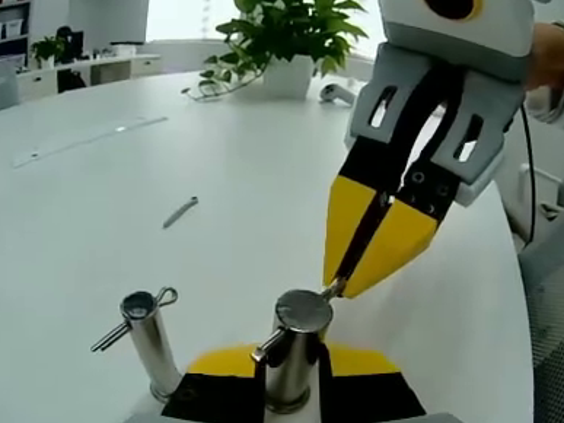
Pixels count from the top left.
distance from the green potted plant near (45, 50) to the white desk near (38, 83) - 579 millimetres
